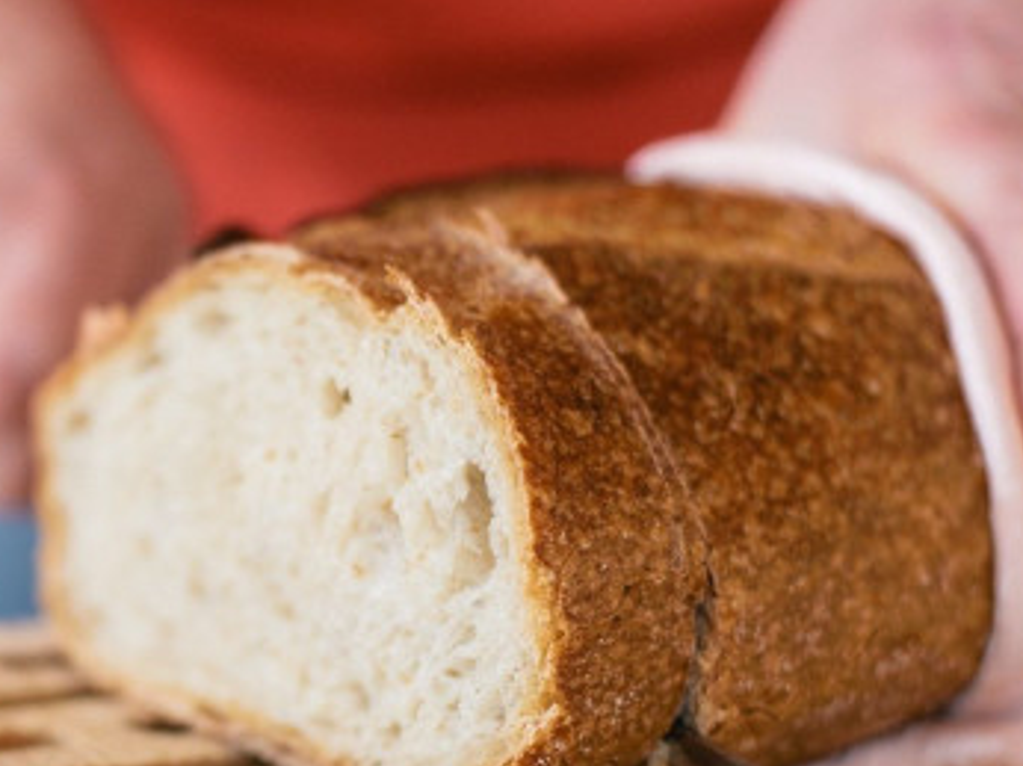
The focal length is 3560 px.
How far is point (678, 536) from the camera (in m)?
0.617
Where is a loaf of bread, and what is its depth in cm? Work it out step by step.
Position in the image: (527, 495)
Opposite edges: (39, 513), (980, 477)
Span in pixels = sqrt((980 - 39)^2 + (513 - 477)^2) = 942 px
True span ≈ 16.9 cm
Distance = focal length * true span / span in pixels = 3560 * 16.9 / 942 = 63.9 cm
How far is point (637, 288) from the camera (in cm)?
64.1
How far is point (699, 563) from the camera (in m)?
0.619
